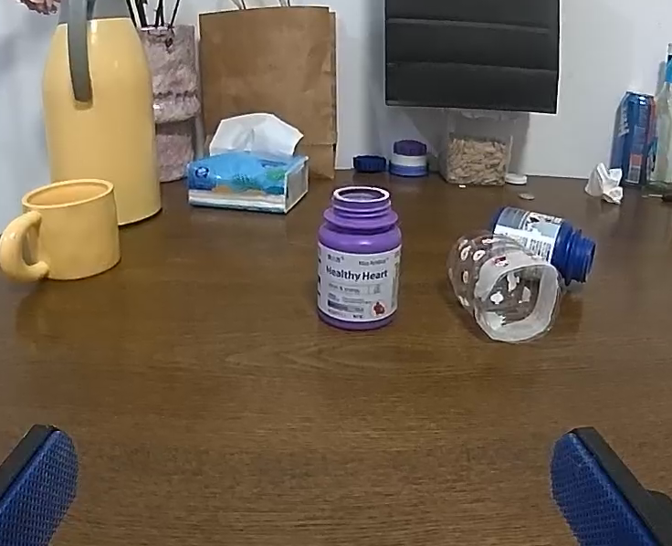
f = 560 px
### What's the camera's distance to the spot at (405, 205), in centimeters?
72.9

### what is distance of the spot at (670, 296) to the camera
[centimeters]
48.7

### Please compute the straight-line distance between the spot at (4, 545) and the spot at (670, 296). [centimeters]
56.6

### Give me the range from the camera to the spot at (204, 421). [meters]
0.321

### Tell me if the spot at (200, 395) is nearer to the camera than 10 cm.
no

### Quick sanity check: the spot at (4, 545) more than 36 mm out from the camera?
yes

